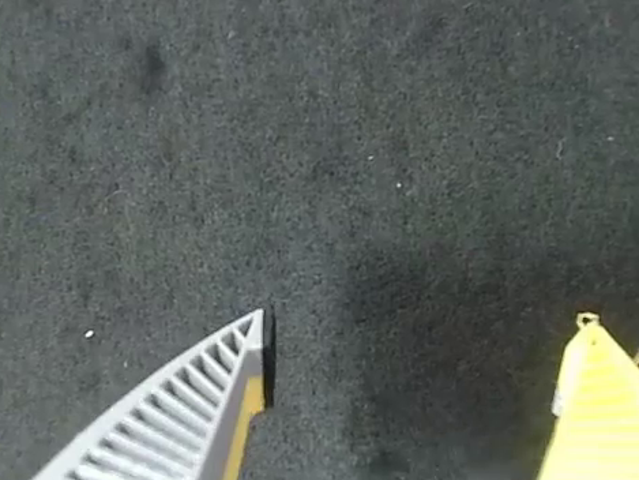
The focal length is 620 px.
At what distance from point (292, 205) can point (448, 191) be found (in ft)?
0.124

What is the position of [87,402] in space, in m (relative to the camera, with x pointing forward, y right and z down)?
(0.163, -0.061, 0.043)

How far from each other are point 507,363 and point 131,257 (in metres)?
0.097

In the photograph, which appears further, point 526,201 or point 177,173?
point 177,173

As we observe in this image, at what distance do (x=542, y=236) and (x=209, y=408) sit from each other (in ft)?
0.266

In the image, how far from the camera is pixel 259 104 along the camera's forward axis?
15.8 centimetres

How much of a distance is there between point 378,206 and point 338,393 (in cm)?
4.5

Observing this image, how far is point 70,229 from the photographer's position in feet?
0.556

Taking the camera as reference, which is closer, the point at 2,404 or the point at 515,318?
the point at 515,318

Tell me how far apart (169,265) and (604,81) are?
111mm

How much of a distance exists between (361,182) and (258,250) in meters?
0.031

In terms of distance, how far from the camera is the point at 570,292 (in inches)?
5.31

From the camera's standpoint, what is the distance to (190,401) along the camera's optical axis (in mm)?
102

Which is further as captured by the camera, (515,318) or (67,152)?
(67,152)

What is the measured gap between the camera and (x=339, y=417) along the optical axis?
145 millimetres

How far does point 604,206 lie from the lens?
0.135 metres

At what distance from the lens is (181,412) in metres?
0.097

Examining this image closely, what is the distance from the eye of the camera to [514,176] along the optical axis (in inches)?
5.51

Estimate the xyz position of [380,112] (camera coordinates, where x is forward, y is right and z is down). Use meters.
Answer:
(0.149, 0.015, -0.031)

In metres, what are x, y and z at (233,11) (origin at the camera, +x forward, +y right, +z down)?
(0.162, -0.023, -0.060)

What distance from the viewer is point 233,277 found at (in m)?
0.155
